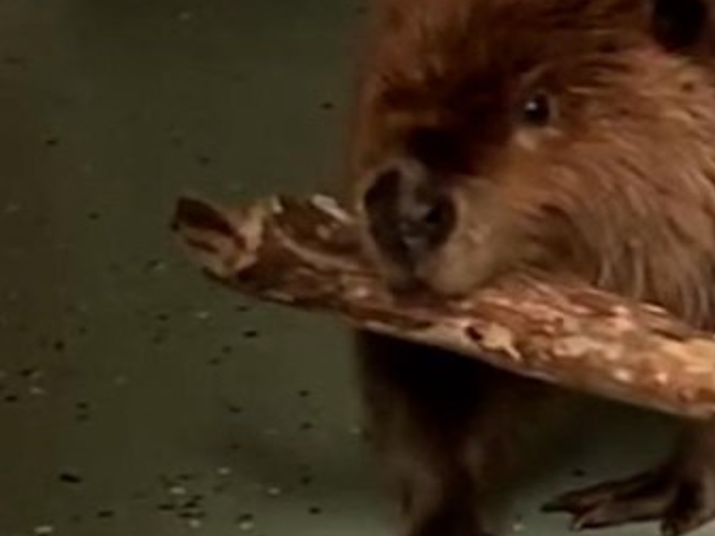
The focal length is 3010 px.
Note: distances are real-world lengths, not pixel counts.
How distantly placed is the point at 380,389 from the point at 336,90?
91cm

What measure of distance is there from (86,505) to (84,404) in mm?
160

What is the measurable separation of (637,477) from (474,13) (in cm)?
28

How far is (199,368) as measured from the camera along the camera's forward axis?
1.77m

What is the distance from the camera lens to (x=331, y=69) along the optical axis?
8.15 ft

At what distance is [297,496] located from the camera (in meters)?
1.58

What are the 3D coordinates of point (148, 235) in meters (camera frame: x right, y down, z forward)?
(-0.14, -0.02, 2.03)

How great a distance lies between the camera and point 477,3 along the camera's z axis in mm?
1464

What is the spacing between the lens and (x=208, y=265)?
1.57 metres

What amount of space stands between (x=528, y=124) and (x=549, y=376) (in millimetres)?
121

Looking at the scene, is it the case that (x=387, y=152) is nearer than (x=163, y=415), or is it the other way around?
(x=387, y=152)

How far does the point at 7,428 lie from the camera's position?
1.68 metres

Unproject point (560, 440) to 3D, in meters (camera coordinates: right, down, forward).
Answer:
(0.11, 0.10, 1.67)

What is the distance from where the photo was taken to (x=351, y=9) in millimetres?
2707

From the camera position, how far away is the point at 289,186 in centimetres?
212

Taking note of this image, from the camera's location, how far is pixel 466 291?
142 cm

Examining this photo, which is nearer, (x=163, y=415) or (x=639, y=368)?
(x=639, y=368)

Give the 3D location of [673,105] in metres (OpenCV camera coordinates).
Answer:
(0.15, -0.08, 1.45)

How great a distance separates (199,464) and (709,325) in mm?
301

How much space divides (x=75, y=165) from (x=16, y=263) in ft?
0.78
